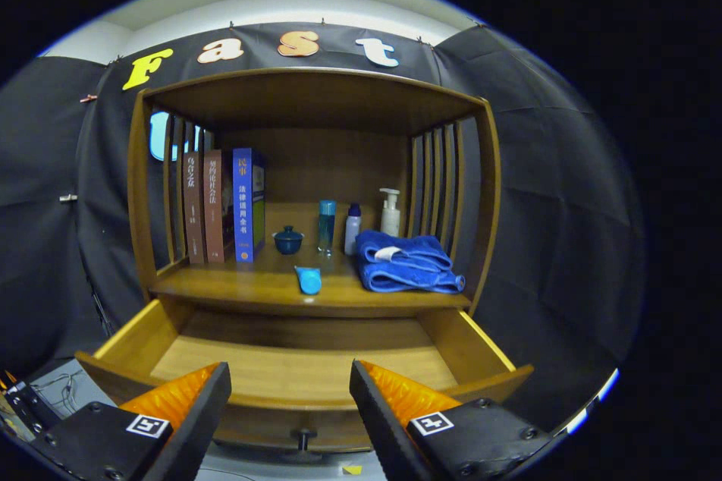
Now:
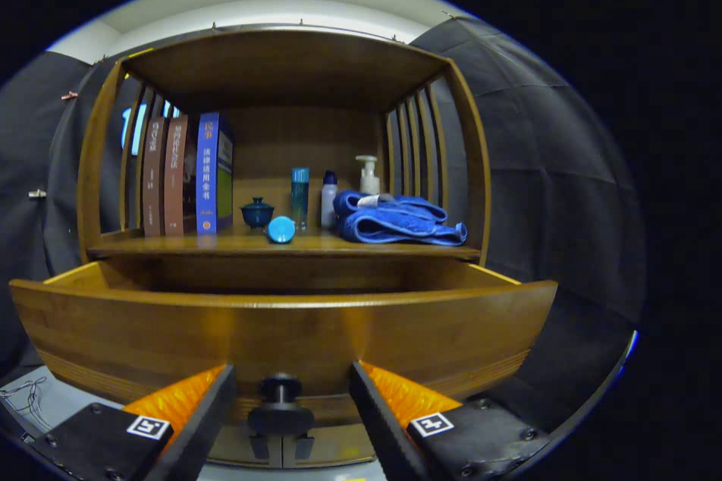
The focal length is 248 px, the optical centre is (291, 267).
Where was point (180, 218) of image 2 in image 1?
[220, 248]
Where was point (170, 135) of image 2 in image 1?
[205, 170]
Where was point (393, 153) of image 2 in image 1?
[416, 180]
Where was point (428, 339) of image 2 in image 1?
hidden
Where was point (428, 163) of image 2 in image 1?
[446, 205]
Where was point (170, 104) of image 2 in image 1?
[200, 128]
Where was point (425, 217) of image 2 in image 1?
[431, 269]
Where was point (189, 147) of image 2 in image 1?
[225, 181]
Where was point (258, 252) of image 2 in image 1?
[290, 308]
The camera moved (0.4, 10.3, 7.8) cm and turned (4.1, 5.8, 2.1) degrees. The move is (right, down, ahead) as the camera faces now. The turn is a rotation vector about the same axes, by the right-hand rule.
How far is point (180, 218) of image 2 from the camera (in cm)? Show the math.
In image 1: (220, 248)
Lens distortion: too large to triangulate
Depth: about 42.7 cm
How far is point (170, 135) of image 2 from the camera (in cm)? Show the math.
In image 1: (205, 170)
Lens distortion: too large to triangulate
Depth: about 37.3 cm
